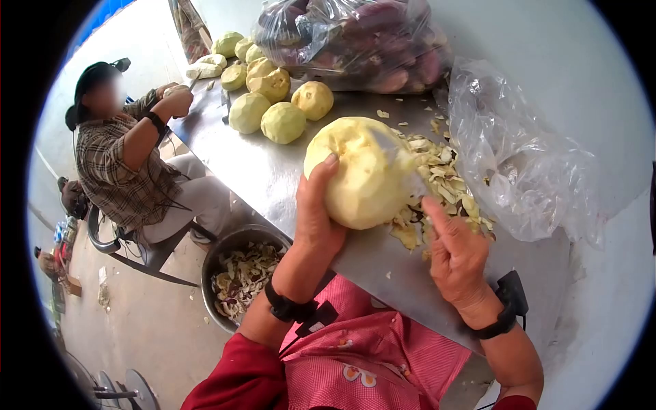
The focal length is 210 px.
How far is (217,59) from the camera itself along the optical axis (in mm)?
591

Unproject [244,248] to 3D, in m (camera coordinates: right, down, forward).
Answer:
(-0.572, 0.217, 1.060)

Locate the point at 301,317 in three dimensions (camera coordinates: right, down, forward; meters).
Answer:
(-0.065, 0.153, 0.266)

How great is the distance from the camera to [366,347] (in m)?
0.390

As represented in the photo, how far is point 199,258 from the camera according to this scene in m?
1.082

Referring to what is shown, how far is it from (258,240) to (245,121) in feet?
2.782

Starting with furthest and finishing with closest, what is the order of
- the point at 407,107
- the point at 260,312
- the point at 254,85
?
the point at 407,107, the point at 254,85, the point at 260,312

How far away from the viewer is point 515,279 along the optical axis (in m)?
0.222

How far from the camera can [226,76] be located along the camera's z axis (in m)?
0.471

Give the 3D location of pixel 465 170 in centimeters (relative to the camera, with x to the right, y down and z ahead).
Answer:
(20.1, -6.6, 31.4)

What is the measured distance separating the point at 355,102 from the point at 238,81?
0.361 meters

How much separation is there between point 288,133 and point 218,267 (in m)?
0.917

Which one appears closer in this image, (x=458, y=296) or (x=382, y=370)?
(x=458, y=296)

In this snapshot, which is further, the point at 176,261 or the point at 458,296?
the point at 176,261

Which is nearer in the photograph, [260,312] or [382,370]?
[260,312]

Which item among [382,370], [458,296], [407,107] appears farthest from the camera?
[407,107]

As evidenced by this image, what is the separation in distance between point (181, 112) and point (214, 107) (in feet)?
0.362

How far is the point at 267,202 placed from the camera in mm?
328

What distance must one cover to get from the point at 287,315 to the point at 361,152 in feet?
0.751

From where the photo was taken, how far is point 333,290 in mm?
446

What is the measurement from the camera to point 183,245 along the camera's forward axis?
3.675ft

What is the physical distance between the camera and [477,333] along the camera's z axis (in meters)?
0.203

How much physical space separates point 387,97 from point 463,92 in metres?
0.225
